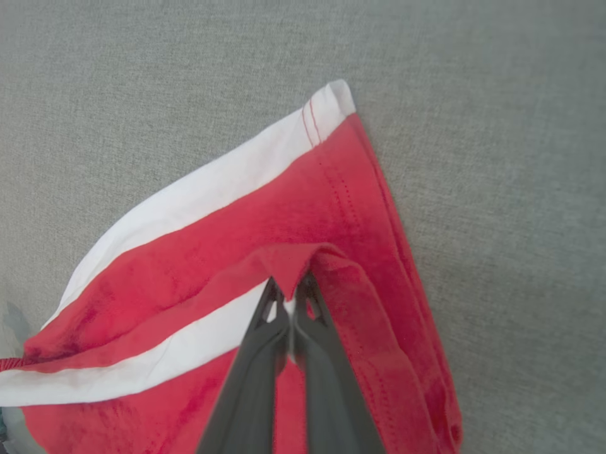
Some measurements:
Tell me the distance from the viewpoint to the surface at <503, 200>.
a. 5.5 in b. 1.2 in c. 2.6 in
a
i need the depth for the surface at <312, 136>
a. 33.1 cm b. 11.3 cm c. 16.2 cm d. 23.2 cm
c
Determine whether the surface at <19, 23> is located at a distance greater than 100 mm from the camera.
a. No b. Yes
b
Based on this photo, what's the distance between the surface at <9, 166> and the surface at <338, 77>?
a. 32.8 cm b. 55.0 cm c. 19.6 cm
a
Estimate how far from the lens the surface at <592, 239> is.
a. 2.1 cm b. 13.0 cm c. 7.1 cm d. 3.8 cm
b
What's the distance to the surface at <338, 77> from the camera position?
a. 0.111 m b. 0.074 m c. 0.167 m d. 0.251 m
c
